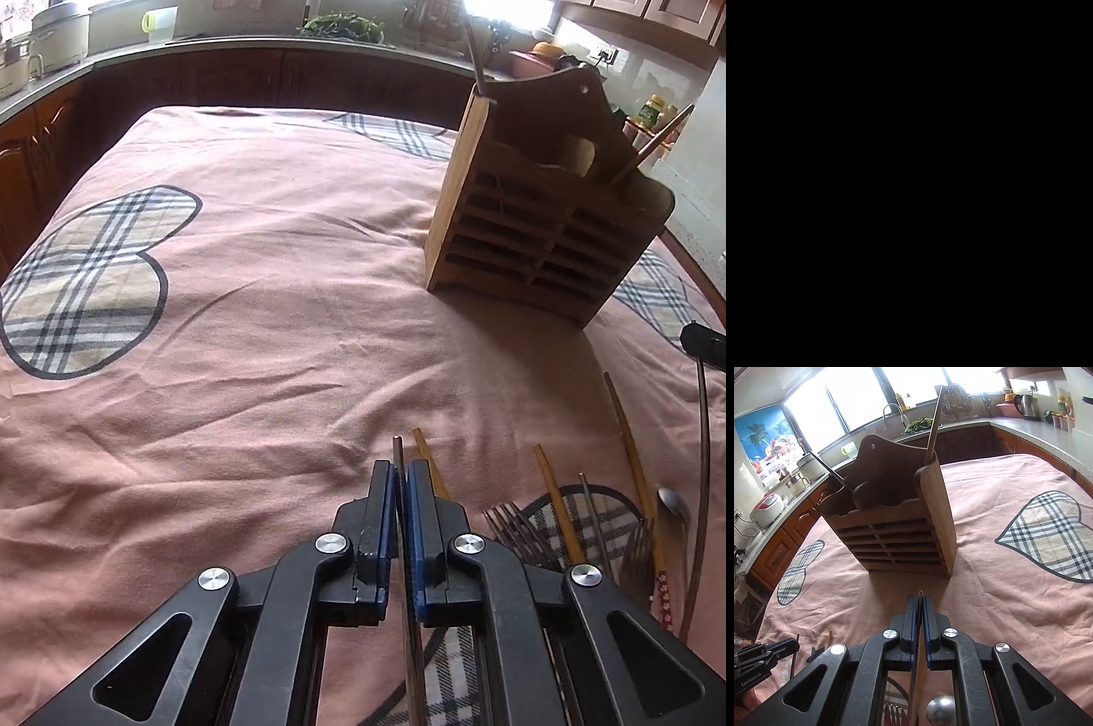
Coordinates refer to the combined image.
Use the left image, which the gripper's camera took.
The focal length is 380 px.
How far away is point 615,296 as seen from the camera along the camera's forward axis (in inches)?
12.56

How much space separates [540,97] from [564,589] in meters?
0.275

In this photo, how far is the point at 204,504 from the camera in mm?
147

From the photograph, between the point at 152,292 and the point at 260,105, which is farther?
the point at 260,105

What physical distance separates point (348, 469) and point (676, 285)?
47.7 centimetres

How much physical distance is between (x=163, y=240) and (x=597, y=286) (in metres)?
0.326

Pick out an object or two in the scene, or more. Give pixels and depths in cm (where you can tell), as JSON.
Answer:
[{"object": "wooden utensil holder", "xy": [545, 216], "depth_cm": 20.6}, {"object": "thin metal utensil handle", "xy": [397, 456]}, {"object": "spoon", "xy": [673, 503], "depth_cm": 17.9}]

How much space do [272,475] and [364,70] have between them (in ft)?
4.291

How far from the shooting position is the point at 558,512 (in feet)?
0.560

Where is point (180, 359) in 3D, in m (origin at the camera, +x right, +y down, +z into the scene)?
(-0.099, -0.002, 0.190)

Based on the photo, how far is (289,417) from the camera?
181 mm

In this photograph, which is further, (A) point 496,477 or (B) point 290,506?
(A) point 496,477

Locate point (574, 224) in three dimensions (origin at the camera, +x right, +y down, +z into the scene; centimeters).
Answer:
(13.4, -9.1, 20.6)

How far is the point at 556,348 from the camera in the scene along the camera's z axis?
0.250m

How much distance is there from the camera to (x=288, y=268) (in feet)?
0.811

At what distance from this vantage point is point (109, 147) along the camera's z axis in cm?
102.0

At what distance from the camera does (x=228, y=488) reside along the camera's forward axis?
154 mm

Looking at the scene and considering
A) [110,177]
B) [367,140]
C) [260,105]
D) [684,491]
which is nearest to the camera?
[684,491]
